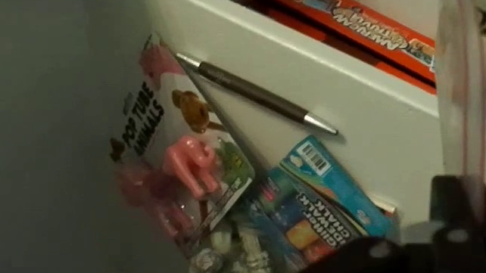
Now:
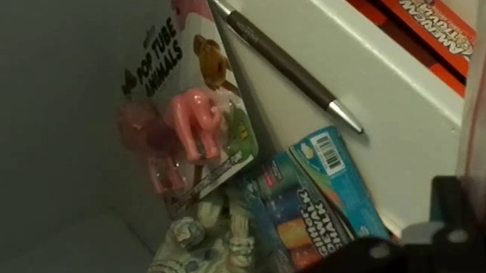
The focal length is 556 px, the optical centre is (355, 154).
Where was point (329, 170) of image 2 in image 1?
[319, 171]
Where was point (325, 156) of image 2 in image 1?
[312, 160]
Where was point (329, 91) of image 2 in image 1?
[301, 107]
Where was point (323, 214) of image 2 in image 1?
[323, 209]
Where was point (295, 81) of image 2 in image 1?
[270, 106]
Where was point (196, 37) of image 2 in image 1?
[173, 92]
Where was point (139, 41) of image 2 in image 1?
[119, 111]
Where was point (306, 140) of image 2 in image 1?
[293, 152]
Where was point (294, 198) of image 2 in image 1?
[295, 204]
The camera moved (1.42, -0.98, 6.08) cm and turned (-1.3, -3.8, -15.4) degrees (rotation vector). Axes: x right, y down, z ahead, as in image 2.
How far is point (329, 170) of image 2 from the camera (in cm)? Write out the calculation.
Match in image 1: (319, 171)
Lens distortion: small
With the camera's turn undone = (319, 171) rotated by (1.3, 3.8, 15.4) degrees = (354, 153)
Shift in x = 354 - 329 = 25 px
Pixels from centre = 354 - 355 = -1 px
Depth = (focal length * move right - pixels from centre * move ahead) / shift = (556 * 1.42 - (-1) * 6.08) / 25 = (789.52 - (-6.08)) / 25 = 795.6 / 25 = 31.8 cm
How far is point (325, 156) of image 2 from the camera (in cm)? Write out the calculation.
Match in image 1: (312, 160)
Lens distortion: small
With the camera's turn undone = (312, 160) rotated by (1.3, 3.8, 15.4) degrees = (350, 141)
Shift in x = 350 - 325 = 25 px
Pixels from centre = 350 - 355 = -5 px
Depth = (focal length * move right - pixels from centre * move ahead) / shift = (556 * 1.42 - (-5) * 6.08) / 25 = (789.52 - (-30.4)) / 25 = 819.92 / 25 = 32.8 cm
